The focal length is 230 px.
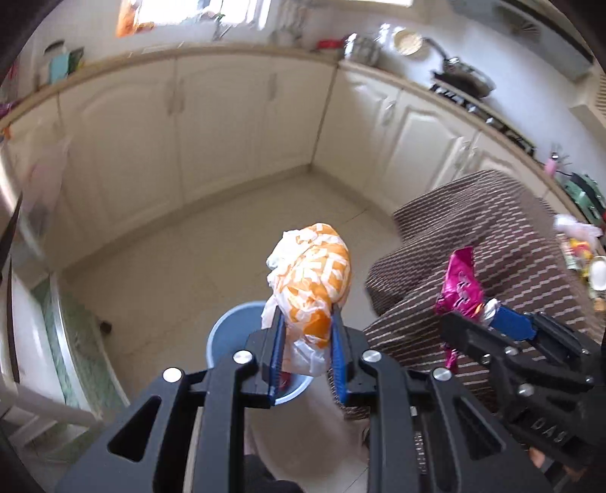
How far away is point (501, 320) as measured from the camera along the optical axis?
11.2cm

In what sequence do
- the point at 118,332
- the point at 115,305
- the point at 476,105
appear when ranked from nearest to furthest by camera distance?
the point at 118,332 → the point at 115,305 → the point at 476,105

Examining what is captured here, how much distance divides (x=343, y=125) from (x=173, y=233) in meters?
1.046

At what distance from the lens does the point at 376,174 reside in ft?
3.856

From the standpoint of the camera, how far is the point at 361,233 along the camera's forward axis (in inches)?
47.37

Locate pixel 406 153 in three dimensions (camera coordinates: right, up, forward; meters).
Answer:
(0.496, 0.484, 0.991)

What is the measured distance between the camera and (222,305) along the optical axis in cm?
78.7

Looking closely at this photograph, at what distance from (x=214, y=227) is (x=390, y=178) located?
914 mm

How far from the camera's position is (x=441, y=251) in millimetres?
314

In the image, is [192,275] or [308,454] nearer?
[308,454]

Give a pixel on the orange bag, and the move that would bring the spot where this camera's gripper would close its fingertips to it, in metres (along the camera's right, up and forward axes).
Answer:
(314, 281), offset (0.006, 0.019, 0.001)

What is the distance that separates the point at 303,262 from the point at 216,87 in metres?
0.894

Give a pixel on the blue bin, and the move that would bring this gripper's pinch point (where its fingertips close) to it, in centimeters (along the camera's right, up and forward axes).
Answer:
(235, 329), offset (-17.7, -15.8, 42.0)

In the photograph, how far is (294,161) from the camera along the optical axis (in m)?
1.331

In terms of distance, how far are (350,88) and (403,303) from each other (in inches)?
46.53

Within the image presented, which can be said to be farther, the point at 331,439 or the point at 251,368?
the point at 331,439

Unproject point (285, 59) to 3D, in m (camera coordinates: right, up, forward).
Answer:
(-0.087, 0.854, 0.767)

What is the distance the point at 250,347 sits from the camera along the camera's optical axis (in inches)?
3.35

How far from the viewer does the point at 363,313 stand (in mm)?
883
